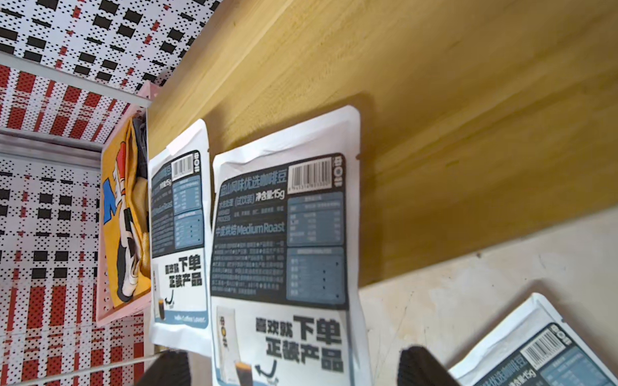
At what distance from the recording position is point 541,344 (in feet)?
0.716

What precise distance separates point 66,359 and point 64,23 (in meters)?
0.533

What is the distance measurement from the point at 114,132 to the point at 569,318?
72.8 cm

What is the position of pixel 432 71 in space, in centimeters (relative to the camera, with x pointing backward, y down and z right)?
(-12.6, -4.2, 4.5)

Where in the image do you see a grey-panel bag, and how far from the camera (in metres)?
(284, 294), 0.144 metres

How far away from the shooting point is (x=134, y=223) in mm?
508

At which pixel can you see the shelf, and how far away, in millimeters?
(482, 68), 114 millimeters

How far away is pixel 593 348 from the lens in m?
0.212

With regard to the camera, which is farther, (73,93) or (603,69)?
(73,93)

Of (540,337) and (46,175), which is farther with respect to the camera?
(46,175)

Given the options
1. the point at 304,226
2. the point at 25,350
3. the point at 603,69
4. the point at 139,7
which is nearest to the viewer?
the point at 603,69

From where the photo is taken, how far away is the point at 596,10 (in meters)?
0.097

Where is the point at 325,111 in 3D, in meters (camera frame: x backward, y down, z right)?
(-0.159, -0.036, 0.007)

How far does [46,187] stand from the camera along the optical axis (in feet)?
2.174

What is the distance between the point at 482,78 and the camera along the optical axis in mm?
114

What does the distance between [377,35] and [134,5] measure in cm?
47.8

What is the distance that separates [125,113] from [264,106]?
537mm

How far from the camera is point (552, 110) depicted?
10.0cm

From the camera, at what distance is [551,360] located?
21.4 cm
